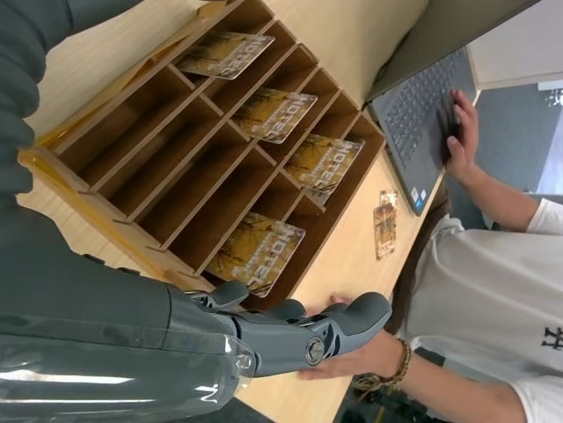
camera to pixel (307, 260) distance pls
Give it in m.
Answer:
approximately 0.267 m
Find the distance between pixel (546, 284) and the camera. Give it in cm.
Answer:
approximately 59.9 cm
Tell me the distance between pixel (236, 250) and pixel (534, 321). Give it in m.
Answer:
approximately 0.544 m
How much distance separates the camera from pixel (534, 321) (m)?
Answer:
approximately 0.586 m
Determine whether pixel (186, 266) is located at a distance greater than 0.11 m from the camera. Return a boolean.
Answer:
true
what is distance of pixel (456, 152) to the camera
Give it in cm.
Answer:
approximately 65.7 cm
